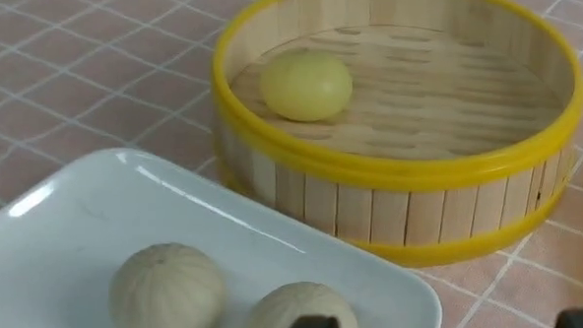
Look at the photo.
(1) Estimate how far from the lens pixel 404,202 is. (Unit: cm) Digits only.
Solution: 45.4
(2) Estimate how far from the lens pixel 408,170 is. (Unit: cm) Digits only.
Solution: 44.4
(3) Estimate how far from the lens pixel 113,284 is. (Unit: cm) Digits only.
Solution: 43.2
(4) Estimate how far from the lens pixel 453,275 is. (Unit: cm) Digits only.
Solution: 47.2
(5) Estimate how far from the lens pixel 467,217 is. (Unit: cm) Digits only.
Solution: 46.3
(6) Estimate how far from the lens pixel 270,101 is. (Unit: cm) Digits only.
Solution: 53.1
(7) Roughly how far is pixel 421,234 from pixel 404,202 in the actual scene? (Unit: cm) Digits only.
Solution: 2.5
